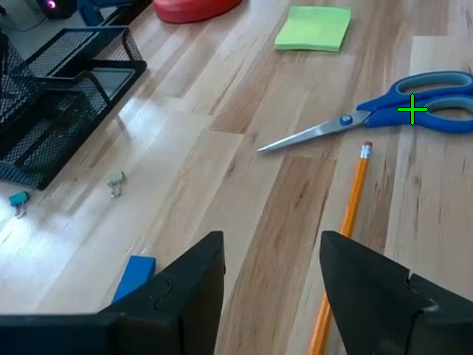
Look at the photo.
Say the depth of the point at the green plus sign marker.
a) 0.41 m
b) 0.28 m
b) 0.28 m
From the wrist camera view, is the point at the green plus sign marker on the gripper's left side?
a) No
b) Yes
a) No
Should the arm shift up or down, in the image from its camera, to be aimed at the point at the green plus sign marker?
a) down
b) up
b) up
